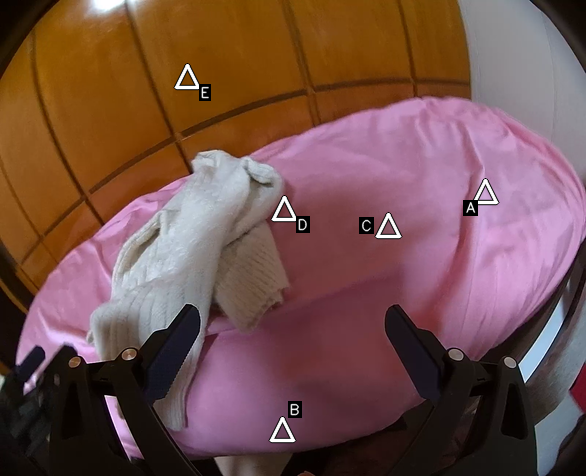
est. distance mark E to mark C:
0.58 metres
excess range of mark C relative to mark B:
0.13 metres
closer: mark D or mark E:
mark D
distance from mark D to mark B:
0.29 metres
